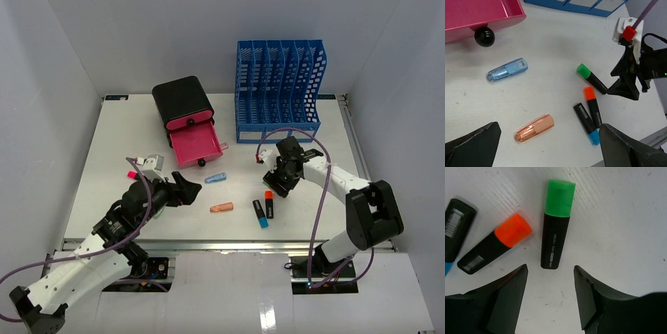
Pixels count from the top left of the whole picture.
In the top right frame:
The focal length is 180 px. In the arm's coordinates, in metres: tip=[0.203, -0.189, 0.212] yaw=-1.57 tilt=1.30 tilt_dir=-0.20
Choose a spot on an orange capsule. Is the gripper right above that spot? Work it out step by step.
Orange capsule: pixel (534, 128)
Where the gripper would land: (483, 150)
Gap right in the picture ≈ 0.085 m
Gap up in the picture ≈ 0.046 m
Picture right, in the arm's axes = (cos(yaw), sin(yaw)) = (cos(-1.57), sin(-1.57)) = (0.001, -1.000)
Picture up, in the arm's axes = (-sin(yaw), cos(yaw)) = (1.000, 0.001)
Move = gap right × picture right + gap up × picture up = 0.085 × (0.001, -1.000) + 0.046 × (1.000, 0.001) = (0.046, -0.085) m
New position = tip + move = (0.203, -0.189) + (0.046, -0.085) = (0.249, -0.274) m
Length of the move = √(0.046² + (-0.085)²) = 0.097 m
Lined up (within 0.02 m)? 0.097 ≥ 0.02, so no
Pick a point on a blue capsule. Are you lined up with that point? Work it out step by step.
Blue capsule: pixel (507, 70)
Where the gripper would land: (483, 150)
Gap right in the picture ≈ 0.019 m
Gap up in the picture ≈ 0.148 m
Picture right, in the arm's axes = (cos(yaw), sin(yaw)) = (cos(-1.57), sin(-1.57)) = (0.001, -1.000)
Picture up, in the arm's axes = (-sin(yaw), cos(yaw)) = (1.000, 0.001)
Move = gap right × picture right + gap up × picture up = 0.019 × (0.001, -1.000) + 0.148 × (1.000, 0.001) = (0.148, -0.019) m
New position = tip + move = (0.203, -0.189) + (0.148, -0.019) = (0.351, -0.208) m
Length of the move = √(0.148² + (-0.019)²) = 0.149 m
Lined up (within 0.02 m)? 0.149 ≥ 0.02, so no
